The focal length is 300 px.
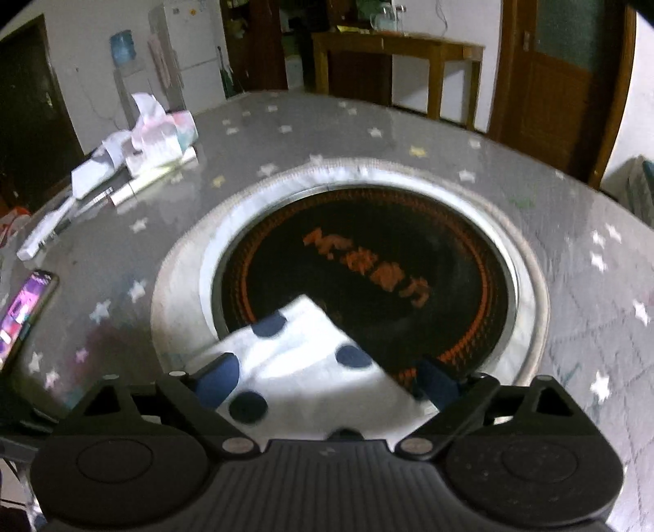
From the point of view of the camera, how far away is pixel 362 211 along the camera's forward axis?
0.274 m

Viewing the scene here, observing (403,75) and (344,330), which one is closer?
(344,330)

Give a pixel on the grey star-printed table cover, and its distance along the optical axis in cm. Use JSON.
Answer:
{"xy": [572, 229], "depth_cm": 24.4}

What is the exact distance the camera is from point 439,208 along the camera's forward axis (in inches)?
10.72

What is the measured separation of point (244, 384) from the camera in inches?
5.32

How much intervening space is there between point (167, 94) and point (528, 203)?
11.622 feet

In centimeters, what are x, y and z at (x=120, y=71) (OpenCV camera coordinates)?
(-215.2, -220.7, 201.0)

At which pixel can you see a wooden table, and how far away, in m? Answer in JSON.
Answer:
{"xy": [403, 46], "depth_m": 1.035}

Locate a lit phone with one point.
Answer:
(25,311)

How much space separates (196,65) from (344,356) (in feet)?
11.313

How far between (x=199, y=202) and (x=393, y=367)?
257 mm

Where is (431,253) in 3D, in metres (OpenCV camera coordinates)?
(0.084, -0.025, 0.234)

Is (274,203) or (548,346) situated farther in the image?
(274,203)

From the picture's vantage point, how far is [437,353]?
17.8 centimetres

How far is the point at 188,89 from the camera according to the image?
241.6cm

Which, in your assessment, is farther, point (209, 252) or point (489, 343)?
point (209, 252)

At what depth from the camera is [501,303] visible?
7.79 inches

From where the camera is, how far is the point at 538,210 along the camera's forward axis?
0.265 meters

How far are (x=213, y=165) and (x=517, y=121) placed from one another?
2.151 m

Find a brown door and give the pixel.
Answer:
(564, 82)

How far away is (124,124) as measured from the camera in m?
2.459
